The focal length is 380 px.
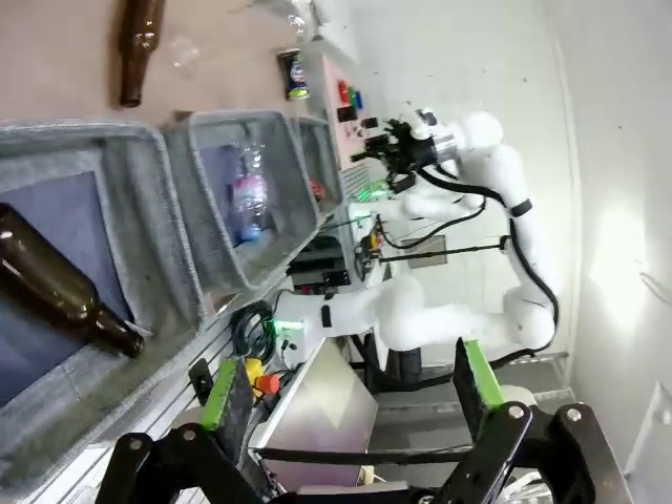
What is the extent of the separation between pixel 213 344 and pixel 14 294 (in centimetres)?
53.3

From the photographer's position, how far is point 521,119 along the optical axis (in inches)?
113.72

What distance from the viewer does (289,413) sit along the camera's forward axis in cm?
90.0

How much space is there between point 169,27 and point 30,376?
48.8 centimetres

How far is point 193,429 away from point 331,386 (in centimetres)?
111.5

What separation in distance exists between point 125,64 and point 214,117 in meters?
0.13

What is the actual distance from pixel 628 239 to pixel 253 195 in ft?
9.03

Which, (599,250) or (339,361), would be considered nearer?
(339,361)

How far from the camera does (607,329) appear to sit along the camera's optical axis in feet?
8.87

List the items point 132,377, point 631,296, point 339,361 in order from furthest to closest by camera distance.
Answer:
point 631,296 > point 339,361 > point 132,377

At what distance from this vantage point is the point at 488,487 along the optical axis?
0.07m

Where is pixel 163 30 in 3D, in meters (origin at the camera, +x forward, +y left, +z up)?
(0.432, 0.247, 0.323)

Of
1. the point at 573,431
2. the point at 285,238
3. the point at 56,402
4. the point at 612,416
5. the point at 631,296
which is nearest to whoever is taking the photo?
the point at 573,431

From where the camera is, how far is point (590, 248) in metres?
2.94

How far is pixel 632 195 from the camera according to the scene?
2016mm

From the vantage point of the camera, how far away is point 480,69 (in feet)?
9.16

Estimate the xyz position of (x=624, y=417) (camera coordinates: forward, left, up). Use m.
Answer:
(2.280, -2.369, -1.314)

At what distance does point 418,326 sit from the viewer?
2.857ft

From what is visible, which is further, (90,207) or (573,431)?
(90,207)

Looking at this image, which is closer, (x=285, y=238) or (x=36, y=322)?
(x=36, y=322)

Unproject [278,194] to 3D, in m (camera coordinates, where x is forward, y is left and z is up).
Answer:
(0.682, 0.106, 0.115)

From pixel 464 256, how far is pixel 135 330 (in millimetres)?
3441

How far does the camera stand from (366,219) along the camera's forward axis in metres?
2.08
